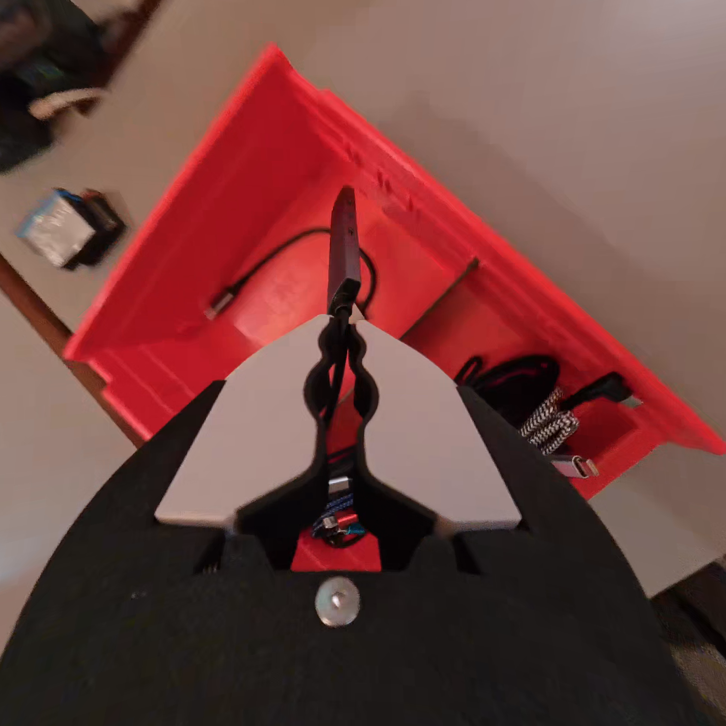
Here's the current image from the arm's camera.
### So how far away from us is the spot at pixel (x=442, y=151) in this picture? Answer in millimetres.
~263 mm

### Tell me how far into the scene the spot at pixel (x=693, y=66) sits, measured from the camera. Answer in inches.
~9.2 in

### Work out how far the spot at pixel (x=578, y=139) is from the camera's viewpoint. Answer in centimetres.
~24.9 cm

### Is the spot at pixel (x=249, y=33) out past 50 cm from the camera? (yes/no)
No

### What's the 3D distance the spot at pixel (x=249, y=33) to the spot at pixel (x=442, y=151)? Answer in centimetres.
~17.4 cm

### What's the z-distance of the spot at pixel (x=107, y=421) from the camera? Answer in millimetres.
~340 mm

